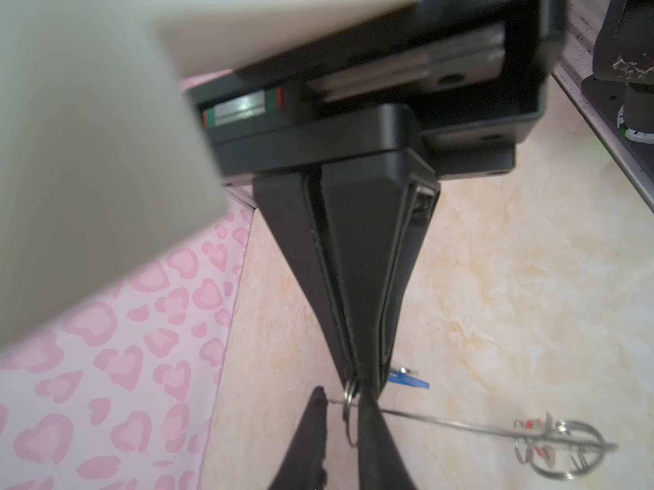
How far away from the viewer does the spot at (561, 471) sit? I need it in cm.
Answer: Approx. 22.6 cm
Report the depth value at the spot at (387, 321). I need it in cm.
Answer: Approx. 9.8 cm
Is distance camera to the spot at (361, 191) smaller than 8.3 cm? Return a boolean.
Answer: True
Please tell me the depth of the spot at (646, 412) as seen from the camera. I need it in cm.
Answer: Approx. 20.9 cm
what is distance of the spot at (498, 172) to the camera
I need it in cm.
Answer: Approx. 9.5 cm
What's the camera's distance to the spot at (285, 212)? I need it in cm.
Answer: Approx. 7.8 cm
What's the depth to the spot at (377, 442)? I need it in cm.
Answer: Approx. 6.7 cm
